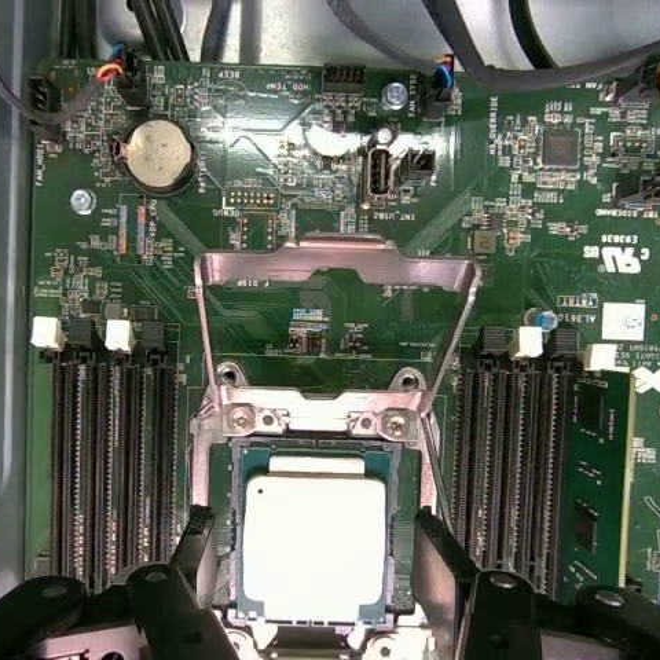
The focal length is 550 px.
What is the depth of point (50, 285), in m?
0.17
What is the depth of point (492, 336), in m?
0.15
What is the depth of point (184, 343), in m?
0.17
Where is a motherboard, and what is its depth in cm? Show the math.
Location: (571, 205)
Endpoints: (372, 620), (393, 71)
Size in pixels = sqrt((393 - 372)**2 + (620 - 71)**2) = 549 px
True size ~ 17.0 cm
Depth = focal length * true size / size in pixels = 550 * 17.0 / 549 = 17.0 cm
